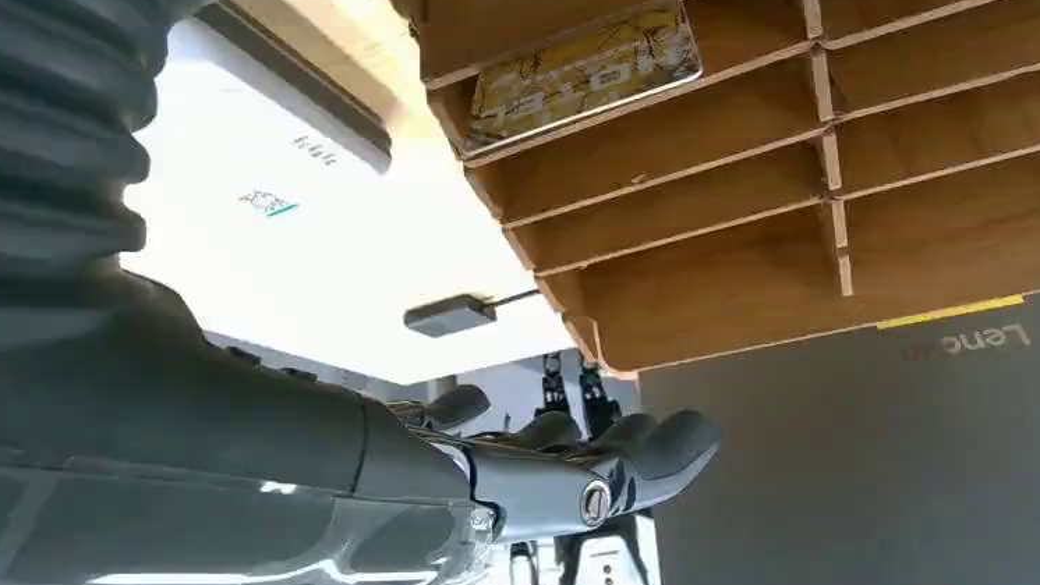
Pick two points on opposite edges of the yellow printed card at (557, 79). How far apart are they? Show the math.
True span ≈ 5.4 cm
Edge pixels: (468, 110), (691, 34)
Apparent span = √((691 − 468)² + (110 − 34)²) = 236 px
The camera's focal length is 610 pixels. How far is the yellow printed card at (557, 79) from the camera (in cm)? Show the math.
Depth = focal length × true span / apparent span = 610 × 5.4 / 236 = 14.0 cm
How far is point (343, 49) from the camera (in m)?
0.26
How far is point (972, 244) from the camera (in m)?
0.21
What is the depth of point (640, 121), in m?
0.19
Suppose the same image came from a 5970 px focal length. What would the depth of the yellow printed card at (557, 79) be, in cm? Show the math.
Depth = focal length × true span / apparent span = 5970 × 5.4 / 236 = 136.6 cm
